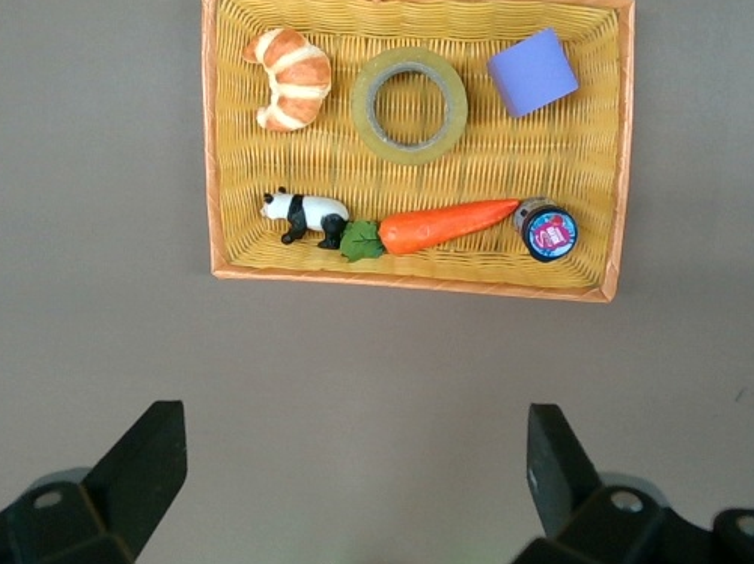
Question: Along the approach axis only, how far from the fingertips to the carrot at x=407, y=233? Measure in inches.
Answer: Approx. 16.9 inches.

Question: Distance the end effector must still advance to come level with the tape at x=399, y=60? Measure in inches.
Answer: About 15.8 inches.

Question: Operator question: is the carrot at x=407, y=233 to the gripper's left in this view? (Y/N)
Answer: N

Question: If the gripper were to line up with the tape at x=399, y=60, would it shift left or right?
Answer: The answer is right.

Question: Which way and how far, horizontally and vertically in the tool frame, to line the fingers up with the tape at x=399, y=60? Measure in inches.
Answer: It's 0.6 inches to the right and 6.9 inches up in the gripper's frame.

